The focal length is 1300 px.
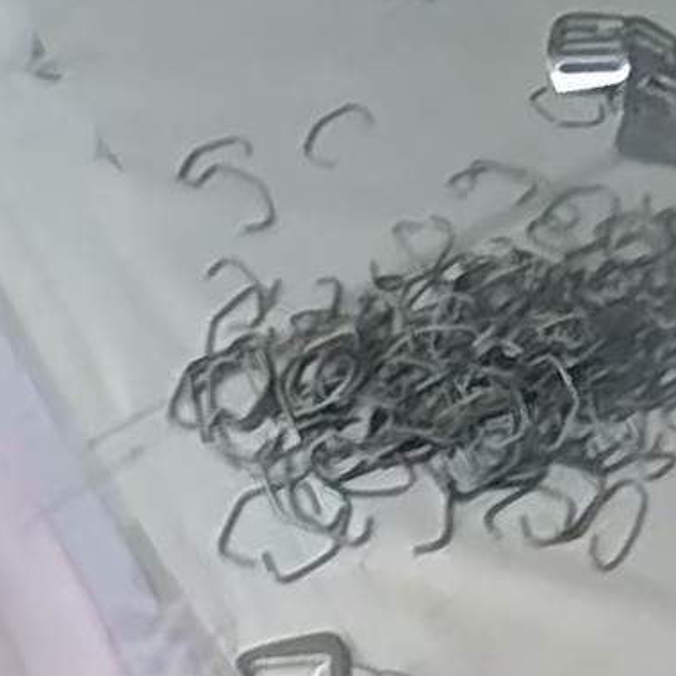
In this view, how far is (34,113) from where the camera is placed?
542 mm

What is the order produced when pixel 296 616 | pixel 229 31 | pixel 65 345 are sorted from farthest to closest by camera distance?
pixel 229 31, pixel 65 345, pixel 296 616

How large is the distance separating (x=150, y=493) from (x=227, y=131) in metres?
0.160

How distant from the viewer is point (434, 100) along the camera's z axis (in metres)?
0.541

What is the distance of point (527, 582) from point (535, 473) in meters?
0.039

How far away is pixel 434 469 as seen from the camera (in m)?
0.455

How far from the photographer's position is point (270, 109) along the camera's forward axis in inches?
21.16

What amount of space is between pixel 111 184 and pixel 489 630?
23.1cm

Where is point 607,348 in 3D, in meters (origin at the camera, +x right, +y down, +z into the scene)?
(0.098, 0.004, 0.468)

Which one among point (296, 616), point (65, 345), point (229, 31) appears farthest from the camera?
point (229, 31)

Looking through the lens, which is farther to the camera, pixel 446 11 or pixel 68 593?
pixel 446 11

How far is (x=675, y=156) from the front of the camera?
518 mm

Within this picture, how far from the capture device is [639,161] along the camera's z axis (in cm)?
52.0

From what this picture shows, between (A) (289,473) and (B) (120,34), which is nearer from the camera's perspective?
(A) (289,473)

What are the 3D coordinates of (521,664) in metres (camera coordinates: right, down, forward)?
(0.059, 0.104, 0.421)

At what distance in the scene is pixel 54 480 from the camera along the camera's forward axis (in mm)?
457

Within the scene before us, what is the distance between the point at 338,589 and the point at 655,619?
0.105m

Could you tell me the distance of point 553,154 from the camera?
20.61 inches

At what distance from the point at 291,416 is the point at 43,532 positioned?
0.301 ft

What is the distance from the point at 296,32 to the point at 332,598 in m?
0.252

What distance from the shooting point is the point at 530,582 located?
43.8 centimetres

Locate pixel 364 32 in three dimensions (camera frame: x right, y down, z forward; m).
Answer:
(0.012, -0.134, 0.563)
